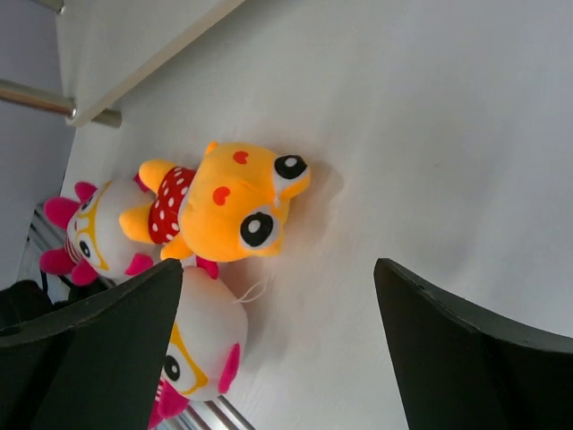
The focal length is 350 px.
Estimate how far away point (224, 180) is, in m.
0.282
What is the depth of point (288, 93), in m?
0.348
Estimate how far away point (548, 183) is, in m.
0.230
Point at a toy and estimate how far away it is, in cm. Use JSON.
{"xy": [227, 217], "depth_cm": 28.2}
